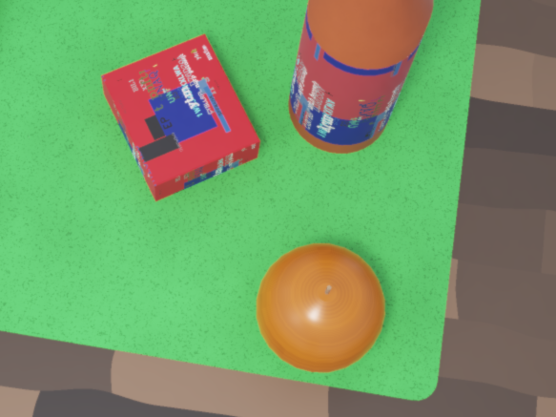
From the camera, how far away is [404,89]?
31.49 inches

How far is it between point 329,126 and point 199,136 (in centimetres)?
7.9

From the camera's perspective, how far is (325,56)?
2.193ft

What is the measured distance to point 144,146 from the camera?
0.742 m

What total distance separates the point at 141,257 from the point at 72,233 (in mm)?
45

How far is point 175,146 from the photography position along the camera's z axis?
2.438ft

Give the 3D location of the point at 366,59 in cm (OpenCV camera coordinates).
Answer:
(4.7, -7.9, 65.2)

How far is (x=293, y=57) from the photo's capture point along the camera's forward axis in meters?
0.801

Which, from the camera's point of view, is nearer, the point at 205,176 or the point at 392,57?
the point at 392,57

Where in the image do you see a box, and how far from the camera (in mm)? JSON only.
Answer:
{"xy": [180, 116], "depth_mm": 750}

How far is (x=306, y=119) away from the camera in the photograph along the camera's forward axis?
75.6 centimetres

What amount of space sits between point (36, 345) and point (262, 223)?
15.6 cm

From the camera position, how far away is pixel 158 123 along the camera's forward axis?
2.451 feet

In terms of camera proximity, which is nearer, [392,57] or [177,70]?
[392,57]

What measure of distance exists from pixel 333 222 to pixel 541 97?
167 millimetres

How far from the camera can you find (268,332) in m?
0.694

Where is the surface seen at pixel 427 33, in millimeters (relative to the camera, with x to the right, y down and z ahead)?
(100, -116, 814)
